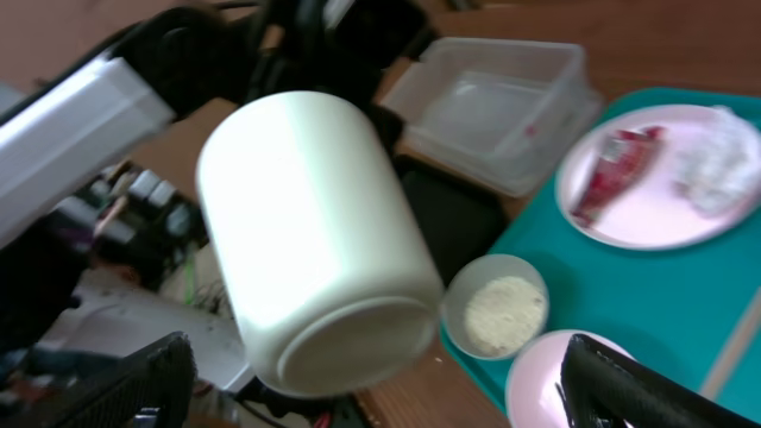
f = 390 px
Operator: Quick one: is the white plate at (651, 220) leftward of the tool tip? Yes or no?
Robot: No
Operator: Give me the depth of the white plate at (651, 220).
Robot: 402 millimeters
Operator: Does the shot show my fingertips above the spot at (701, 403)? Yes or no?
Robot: Yes
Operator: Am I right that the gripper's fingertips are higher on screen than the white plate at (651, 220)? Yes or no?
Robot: No
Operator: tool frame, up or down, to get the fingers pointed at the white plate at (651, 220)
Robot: Down
